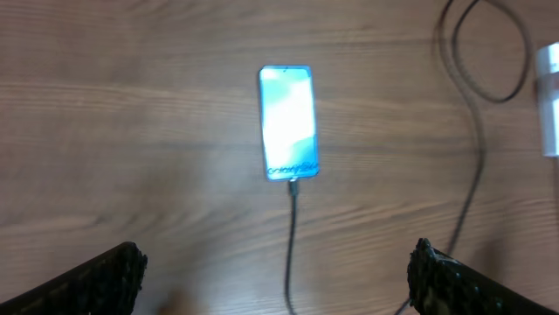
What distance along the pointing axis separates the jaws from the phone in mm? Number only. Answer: 299
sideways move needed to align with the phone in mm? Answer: 14 right
